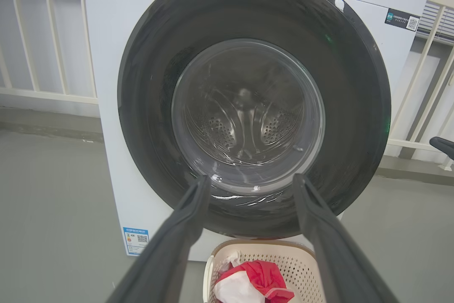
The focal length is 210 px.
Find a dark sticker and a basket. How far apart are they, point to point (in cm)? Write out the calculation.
Dark sticker: pixel (401, 19), depth: about 35.6 cm
Basket: pixel (293, 257), depth: about 61.0 cm
Offset across the image: about 56.5 cm
Depth offset = 61.0 - 35.6 = 25.4 cm
Straight-line distance = sqrt(offset across the image^2 + depth offset^2) = sqrt(56.5^2 + 25.4^2) = 61.9 cm
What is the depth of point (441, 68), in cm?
120.2
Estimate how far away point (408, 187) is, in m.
1.40
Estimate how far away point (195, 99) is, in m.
0.43
